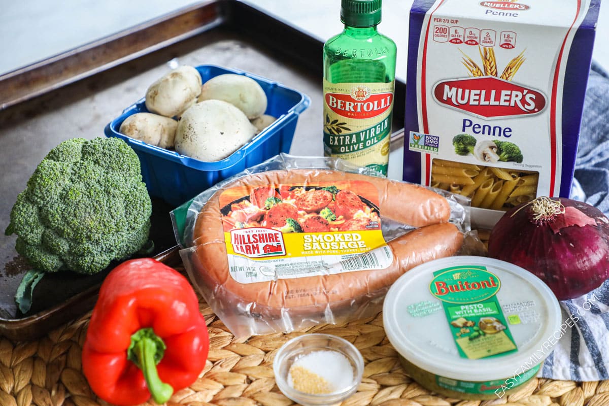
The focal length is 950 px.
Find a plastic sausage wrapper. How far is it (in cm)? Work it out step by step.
Pixel: (312, 241)
Edge pixels: (183, 259), (468, 220)
Apparent span = √((468 − 183)² + (259 − 220)²) = 288 px
Real span ≈ 21.1 cm
Distance = focal length × real span ÷ apparent span = 950 × 21.1 ÷ 288 = 69.6 cm
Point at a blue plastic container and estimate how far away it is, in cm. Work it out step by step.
Pixel: (204, 174)
Edge pixels: (142, 173), (308, 103)
Apparent span = √((308 − 142)² + (173 − 103)²) = 180 px
Real span ≈ 14.7 cm
Distance = focal length × real span ÷ apparent span = 950 × 14.7 ÷ 180 = 77.6 cm
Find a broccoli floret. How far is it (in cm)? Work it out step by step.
Pixel: (82, 207)
Edge pixels: (27, 258), (136, 158)
Apparent span = √((136 − 27)² + (258 − 158)²) = 148 px
Real span ≈ 10.8 cm
Distance = focal length × real span ÷ apparent span = 950 × 10.8 ÷ 148 = 69.3 cm
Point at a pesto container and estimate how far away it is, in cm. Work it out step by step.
Pixel: (472, 326)
Edge pixels: (383, 318), (562, 333)
Apparent span = √((562 − 383)² + (333 − 318)²) = 180 px
Real span ≈ 11.8 cm
Distance = focal length × real span ÷ apparent span = 950 × 11.8 ÷ 180 = 62.3 cm
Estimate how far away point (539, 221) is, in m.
0.670
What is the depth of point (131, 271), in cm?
62.8
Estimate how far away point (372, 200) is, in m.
0.723
